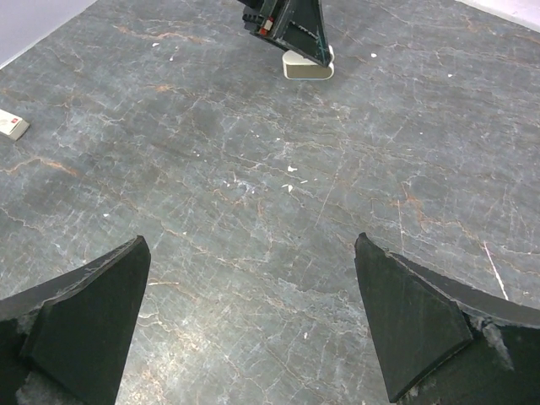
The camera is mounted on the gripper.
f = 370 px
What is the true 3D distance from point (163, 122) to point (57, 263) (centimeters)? ~21.6 centimeters.
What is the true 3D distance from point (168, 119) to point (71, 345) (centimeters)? ~43.2 centimeters.
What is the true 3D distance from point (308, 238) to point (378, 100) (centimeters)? ~19.9 centimeters.
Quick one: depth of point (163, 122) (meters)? ~0.480 meters.
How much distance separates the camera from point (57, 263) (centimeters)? ~40.6 centimeters.
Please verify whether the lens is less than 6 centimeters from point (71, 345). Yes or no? No.
